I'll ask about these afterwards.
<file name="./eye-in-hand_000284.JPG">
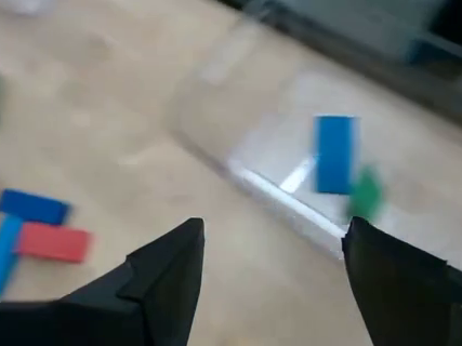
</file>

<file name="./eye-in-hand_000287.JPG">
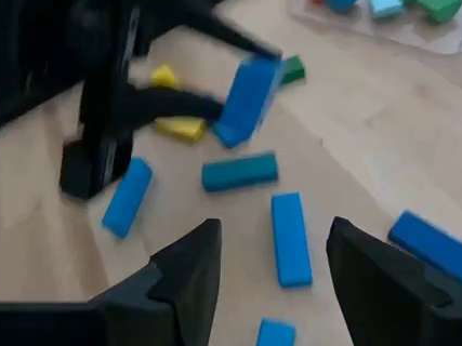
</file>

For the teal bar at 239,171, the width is 1.1 in.
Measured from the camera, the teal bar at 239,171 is 12.9 in away.
